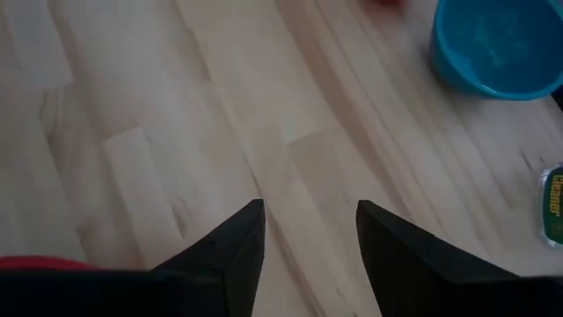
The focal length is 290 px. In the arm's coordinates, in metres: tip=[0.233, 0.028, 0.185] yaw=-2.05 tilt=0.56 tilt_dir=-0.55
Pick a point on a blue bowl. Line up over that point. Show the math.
Blue bowl: at (493, 44)
Going straight down, the gripper lands at: (284, 214)
Gap right in the image ~ 0.259 m
Gap up in the image ~ 0.208 m
Image right, in the arm's axes = (cos(yaw), sin(yaw)) = (cos(-2.05), sin(-2.05)) = (-0.461, -0.887)
Image up, in the arm's axes = (-sin(yaw), cos(yaw)) = (0.887, -0.461)
Move = gap right * image right + gap up * image up = 0.259 * (-0.461, -0.887) + 0.208 * (0.887, -0.461) = (0.065, -0.326) m
Goal = tip + move = (0.233, 0.028) + (0.065, -0.326) = (0.298, -0.298) m
Length of the move = sqrt(0.065**2 + (-0.326)**2) = 0.332 m
Lined up before the move (within 0.02 m)? 0.332 >= 0.02, so no
